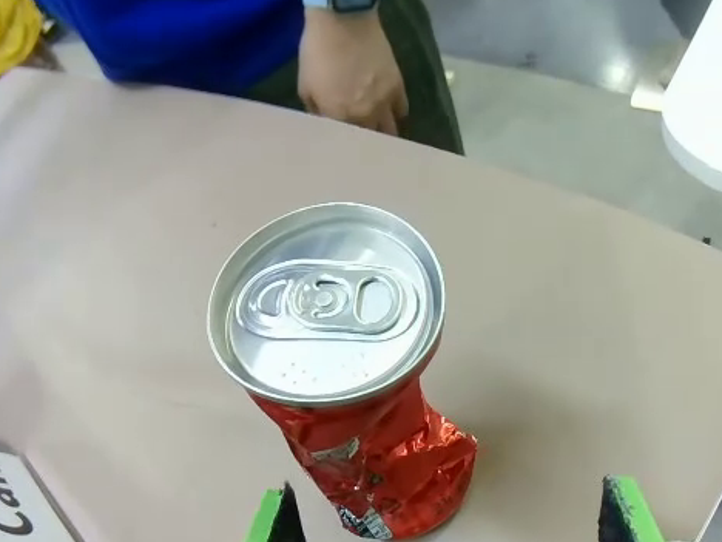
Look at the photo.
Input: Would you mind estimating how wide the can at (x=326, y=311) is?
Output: Something like 4.6 cm.
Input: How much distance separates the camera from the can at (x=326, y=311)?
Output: It's 11.5 cm away.
